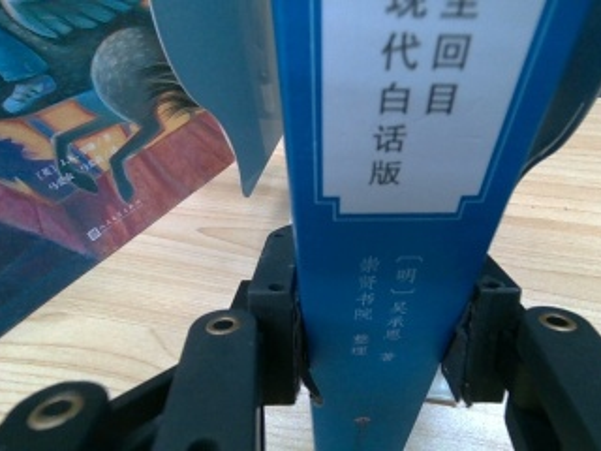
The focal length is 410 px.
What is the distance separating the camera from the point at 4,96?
169 mm

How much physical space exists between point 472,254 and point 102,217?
19.5 centimetres

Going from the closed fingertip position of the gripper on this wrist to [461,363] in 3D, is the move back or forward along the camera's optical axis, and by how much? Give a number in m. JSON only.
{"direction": "back", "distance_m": 0.034}

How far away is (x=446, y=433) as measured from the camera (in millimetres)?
143

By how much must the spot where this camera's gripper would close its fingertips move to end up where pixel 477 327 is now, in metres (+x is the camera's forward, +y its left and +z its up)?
(-0.037, -0.016, -0.011)

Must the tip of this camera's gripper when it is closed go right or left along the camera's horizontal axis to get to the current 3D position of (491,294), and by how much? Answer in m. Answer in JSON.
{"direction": "right", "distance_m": 0.018}

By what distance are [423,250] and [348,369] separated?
0.035m

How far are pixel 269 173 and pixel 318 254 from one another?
0.642 ft

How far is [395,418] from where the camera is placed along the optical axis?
9.6 cm

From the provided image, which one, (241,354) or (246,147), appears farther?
(246,147)

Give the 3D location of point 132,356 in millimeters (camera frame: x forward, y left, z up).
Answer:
(177, 71, -55)

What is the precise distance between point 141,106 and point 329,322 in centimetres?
18.4

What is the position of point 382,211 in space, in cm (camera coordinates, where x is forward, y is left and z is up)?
(5.8, -1.2, 0.2)

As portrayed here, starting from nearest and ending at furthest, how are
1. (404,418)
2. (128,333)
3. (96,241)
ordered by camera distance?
(404,418), (128,333), (96,241)

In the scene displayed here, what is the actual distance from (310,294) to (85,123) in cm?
17.3

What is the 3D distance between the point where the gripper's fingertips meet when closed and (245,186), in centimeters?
10.3

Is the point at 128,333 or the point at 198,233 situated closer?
the point at 128,333

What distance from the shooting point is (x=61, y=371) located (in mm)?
175

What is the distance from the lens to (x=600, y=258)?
0.190 m

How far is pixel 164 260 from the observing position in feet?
0.699

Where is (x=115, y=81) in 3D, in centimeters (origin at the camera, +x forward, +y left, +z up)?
(20.3, 8.9, 6.9)

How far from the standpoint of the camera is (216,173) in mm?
258

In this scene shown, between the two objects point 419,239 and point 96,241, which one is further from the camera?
point 96,241

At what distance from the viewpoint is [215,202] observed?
24.1 centimetres

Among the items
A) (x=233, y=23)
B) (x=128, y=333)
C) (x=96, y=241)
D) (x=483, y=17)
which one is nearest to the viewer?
(x=483, y=17)

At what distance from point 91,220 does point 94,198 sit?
0.45 inches

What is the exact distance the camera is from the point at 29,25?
17.0 cm
